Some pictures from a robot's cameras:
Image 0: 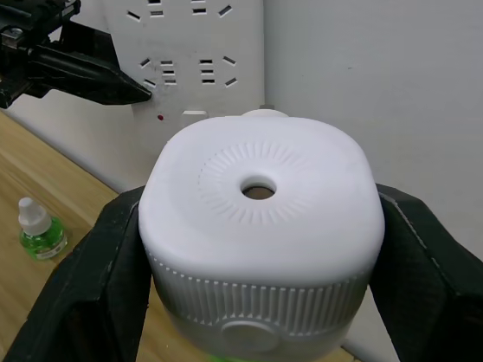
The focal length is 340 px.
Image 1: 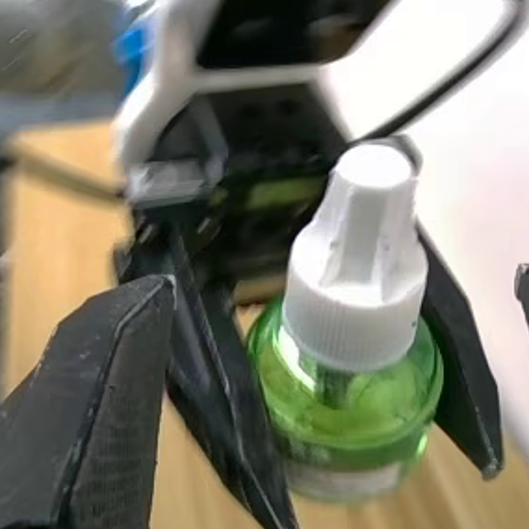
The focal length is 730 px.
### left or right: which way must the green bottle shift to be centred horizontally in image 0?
right

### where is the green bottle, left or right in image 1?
right

